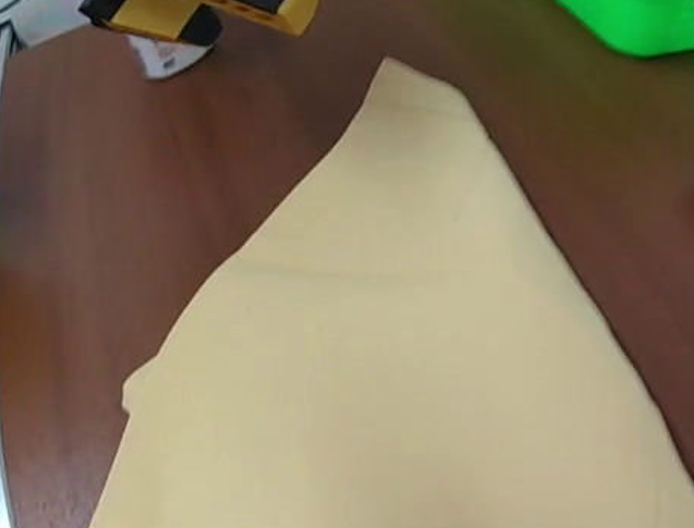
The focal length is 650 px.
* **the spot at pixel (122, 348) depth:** 31 centimeters
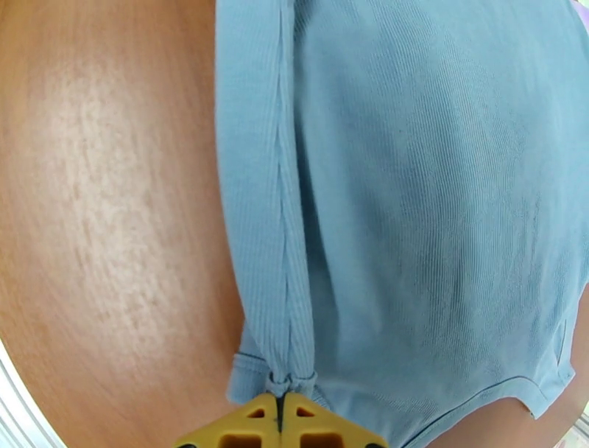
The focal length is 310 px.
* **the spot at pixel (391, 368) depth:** 15 centimeters
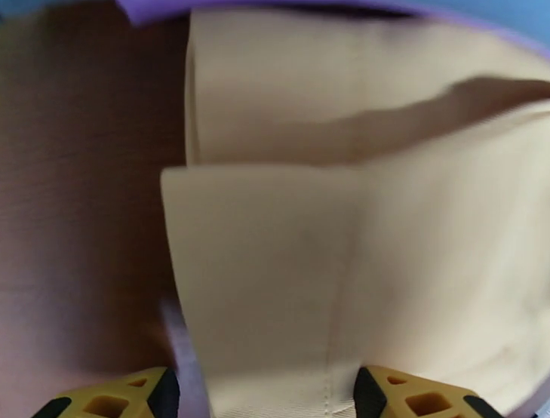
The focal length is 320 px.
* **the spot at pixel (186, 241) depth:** 8 centimeters
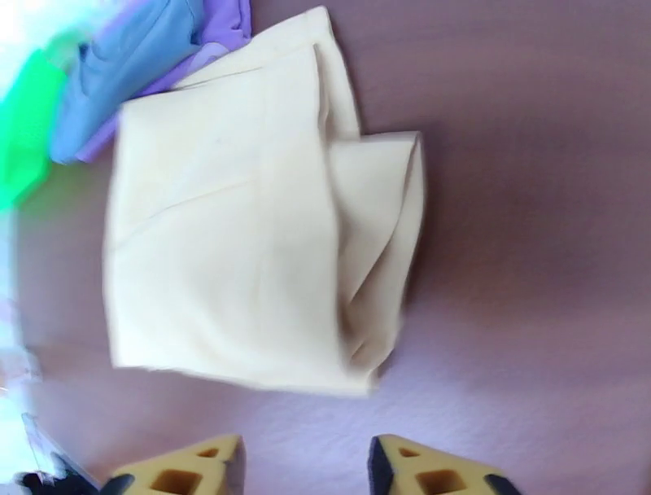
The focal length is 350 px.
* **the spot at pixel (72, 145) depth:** 28 centimeters
